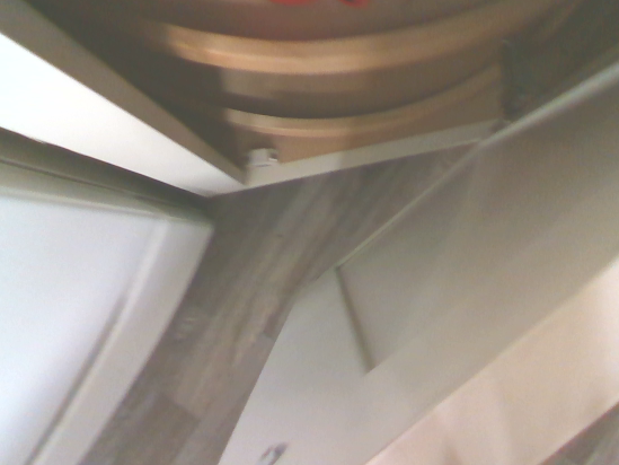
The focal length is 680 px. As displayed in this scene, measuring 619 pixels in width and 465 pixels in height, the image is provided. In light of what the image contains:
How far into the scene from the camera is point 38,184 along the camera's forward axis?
392mm

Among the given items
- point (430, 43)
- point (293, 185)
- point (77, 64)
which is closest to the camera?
point (77, 64)

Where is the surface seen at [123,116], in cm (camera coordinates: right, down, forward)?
(-9.3, -5.8, 34.5)

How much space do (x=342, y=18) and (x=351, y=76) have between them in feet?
0.780

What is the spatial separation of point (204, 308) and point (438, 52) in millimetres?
559

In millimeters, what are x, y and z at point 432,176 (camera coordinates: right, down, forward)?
(164, -75, 909)

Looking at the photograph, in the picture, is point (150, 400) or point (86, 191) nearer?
point (86, 191)

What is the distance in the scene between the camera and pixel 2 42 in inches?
8.68

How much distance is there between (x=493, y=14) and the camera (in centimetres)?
45.1

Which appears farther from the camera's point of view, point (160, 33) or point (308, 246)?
point (308, 246)

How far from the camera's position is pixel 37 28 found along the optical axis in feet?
0.808

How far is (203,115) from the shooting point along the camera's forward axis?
749 mm

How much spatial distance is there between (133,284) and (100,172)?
131 millimetres

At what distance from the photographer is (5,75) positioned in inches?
9.71

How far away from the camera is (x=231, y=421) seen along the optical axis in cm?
92.5

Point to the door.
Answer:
[406,331]

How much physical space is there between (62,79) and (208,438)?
73.9 centimetres

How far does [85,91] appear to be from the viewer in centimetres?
29.0
